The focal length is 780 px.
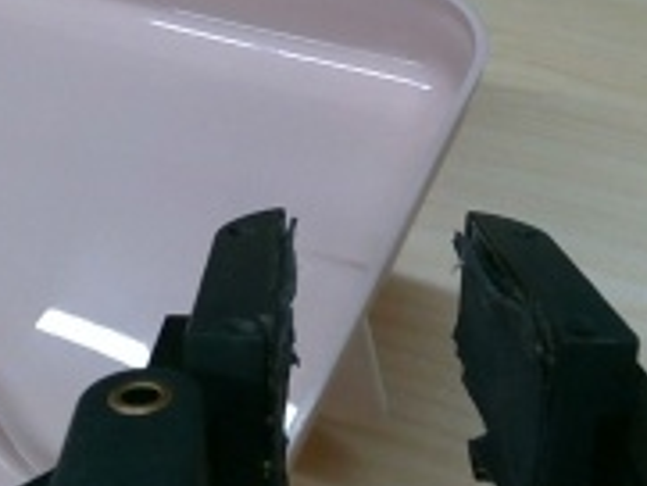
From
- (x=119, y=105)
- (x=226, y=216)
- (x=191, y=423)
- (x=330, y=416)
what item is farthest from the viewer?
(x=330, y=416)

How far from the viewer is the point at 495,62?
0.295 metres

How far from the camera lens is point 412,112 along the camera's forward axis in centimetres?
19.6

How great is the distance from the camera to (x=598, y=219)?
25.9 cm

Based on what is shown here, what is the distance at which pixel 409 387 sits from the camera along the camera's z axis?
9.72 inches

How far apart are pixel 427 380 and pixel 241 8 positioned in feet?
0.413

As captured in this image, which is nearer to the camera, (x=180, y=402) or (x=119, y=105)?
(x=180, y=402)

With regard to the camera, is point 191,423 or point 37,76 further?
point 37,76

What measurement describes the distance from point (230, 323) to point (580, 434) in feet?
0.117

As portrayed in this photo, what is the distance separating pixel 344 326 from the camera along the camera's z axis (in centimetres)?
15.1

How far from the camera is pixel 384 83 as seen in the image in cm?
20.2

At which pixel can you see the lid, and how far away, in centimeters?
[16,173], 20.6 centimeters

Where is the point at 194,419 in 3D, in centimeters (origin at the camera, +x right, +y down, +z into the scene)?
(-1.1, 1.5, 6.7)

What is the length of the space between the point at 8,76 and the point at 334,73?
0.097 m

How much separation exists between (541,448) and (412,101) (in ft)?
0.434

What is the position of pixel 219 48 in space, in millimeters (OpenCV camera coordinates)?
(-29, -55, 217)

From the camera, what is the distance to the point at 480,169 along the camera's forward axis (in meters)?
0.276

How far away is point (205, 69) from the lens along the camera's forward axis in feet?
0.703
